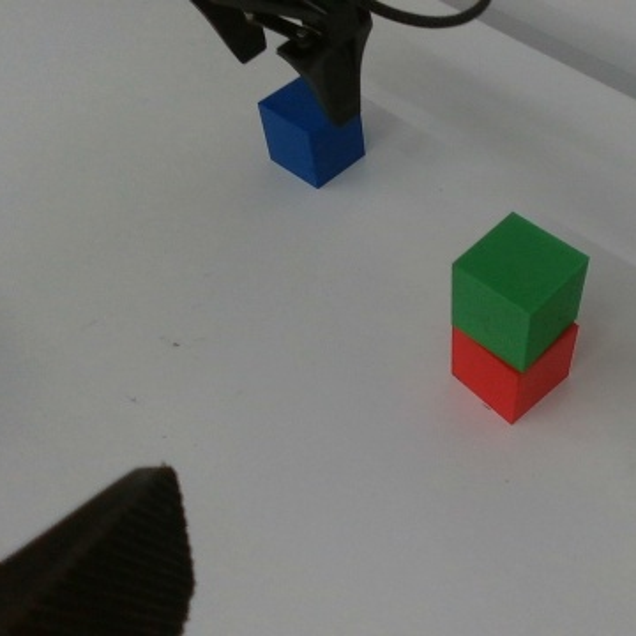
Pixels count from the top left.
fingertips—the red cube @ column 514, row 375 distance?
a) 0.105 m
b) 0.176 m
c) 0.499 m
d) 0.296 m
d
Is the gap between the fingertips and the green cube @ column 520, row 287 smaller than 0.1 m?
a) Yes
b) No
b
